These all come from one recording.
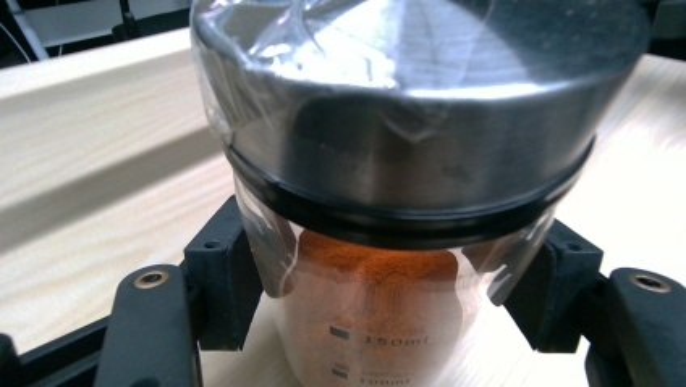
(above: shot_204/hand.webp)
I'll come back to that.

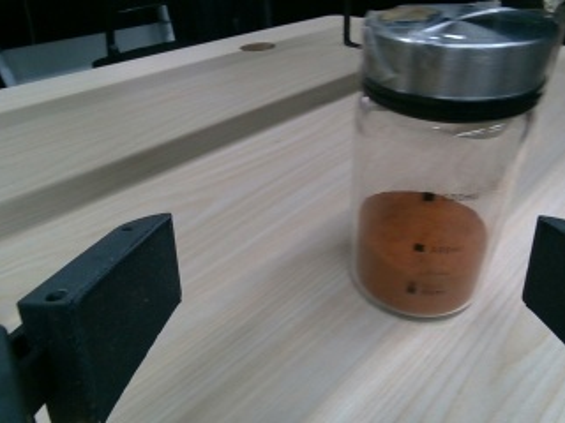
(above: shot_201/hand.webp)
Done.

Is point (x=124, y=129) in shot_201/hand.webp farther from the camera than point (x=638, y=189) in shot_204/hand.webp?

Yes

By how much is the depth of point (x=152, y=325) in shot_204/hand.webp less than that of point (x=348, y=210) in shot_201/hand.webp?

217mm

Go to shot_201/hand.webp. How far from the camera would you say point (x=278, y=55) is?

639mm

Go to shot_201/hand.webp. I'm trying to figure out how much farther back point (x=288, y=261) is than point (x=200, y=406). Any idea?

68mm

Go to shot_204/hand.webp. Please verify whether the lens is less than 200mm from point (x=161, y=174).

No

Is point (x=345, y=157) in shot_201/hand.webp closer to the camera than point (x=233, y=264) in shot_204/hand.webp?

No

